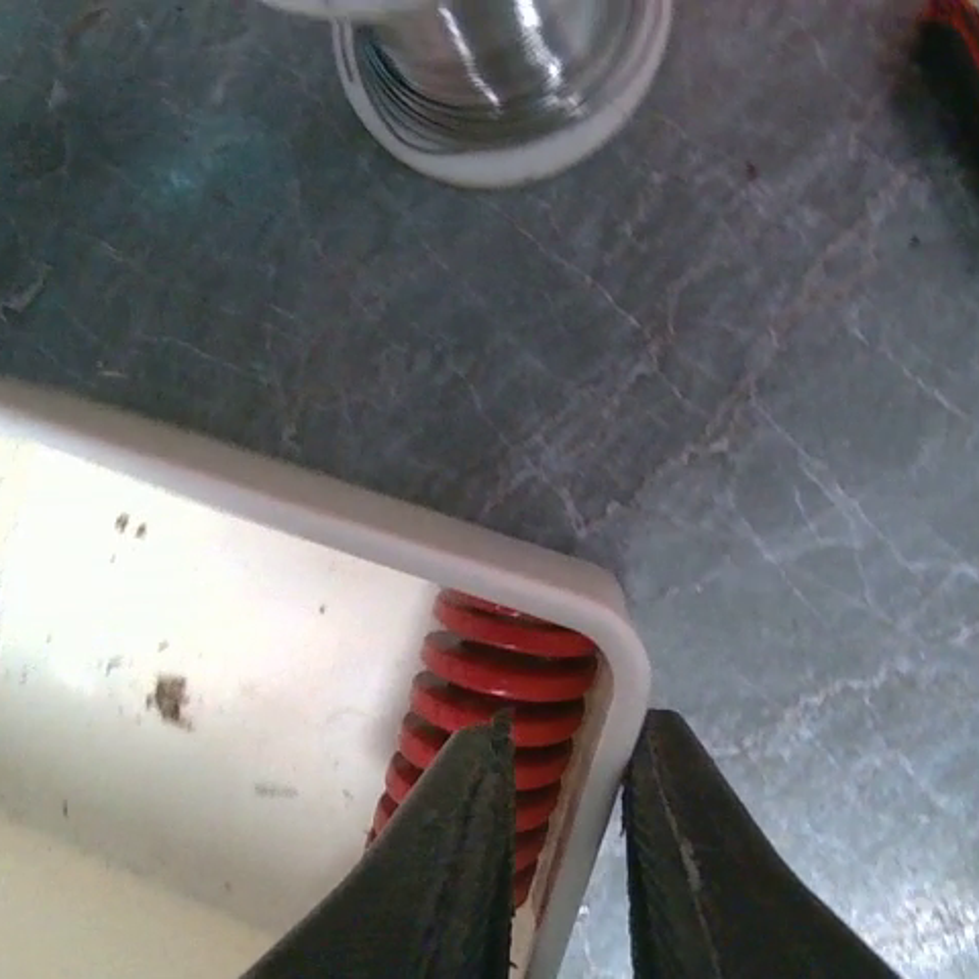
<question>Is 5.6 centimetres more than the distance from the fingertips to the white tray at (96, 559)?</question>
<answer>Nope</answer>
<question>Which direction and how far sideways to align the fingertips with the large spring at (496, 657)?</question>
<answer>Looks like 0.9 centimetres left.</answer>
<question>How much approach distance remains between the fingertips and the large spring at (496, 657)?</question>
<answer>Approximately 2.7 centimetres.</answer>
